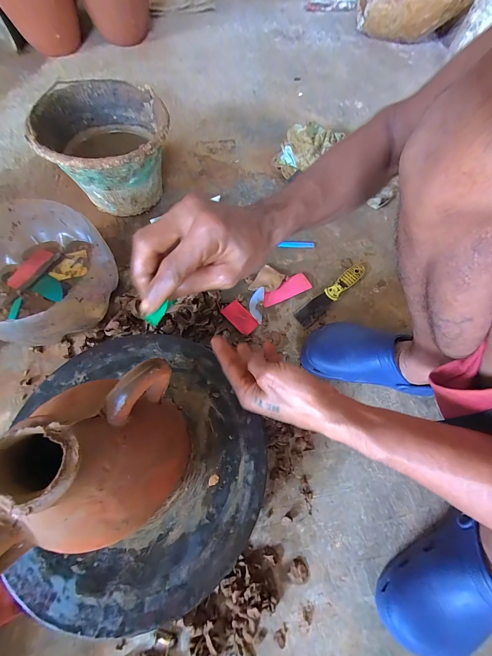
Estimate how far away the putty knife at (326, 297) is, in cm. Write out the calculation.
Edge pixels: (299, 323), (364, 266)
Real size across the line of sight ≈ 18.0 cm
Size in pixels = √((364 - 299)² + (323 - 266)²) = 86 px
Focal length ≈ 270 px
Depth = focal length × real size / size in pixels = 270 × 18.0 / 86 = 56.5 cm
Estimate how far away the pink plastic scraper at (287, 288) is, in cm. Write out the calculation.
Edge pixels: (262, 302), (309, 280)
Real size across the line of sight ≈ 10.8 cm
Size in pixels = √((309 - 262)² + (302 - 280)²) = 52 px
Depth = focal length × real size / size in pixels = 270 × 10.8 / 52 = 56.1 cm
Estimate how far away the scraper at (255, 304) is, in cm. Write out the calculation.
Edge pixels: (261, 286), (258, 324)
Real size across the line of sight ≈ 7.7 cm
Size in pixels = √((261 - 258)² + (324 - 286)²) = 38 px
Depth = focal length × real size / size in pixels = 270 × 7.7 / 38 = 54.7 cm
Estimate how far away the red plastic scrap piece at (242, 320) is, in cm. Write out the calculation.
Edge pixels: (227, 305), (253, 331)
Real size across the line of sight ≈ 7.4 cm
Size in pixels = √((253 - 227)² + (331 - 305)²) = 37 px
Depth = focal length × real size / size in pixels = 270 × 7.4 / 37 = 54.0 cm
